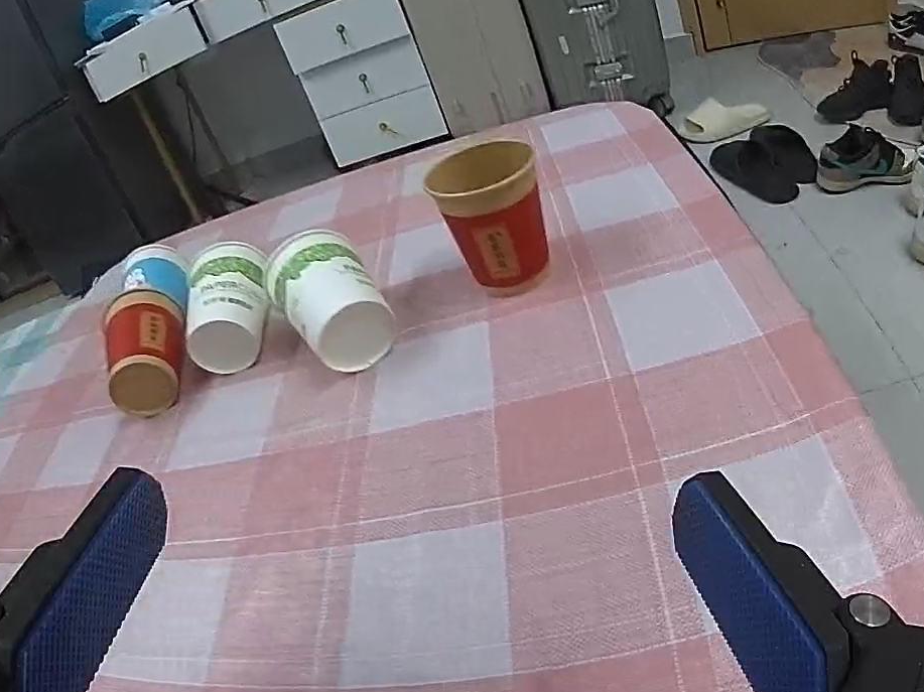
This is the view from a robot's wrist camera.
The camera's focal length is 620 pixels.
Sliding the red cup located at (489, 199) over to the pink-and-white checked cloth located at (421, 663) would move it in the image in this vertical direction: down.
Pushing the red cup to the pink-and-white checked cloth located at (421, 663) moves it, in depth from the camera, closer
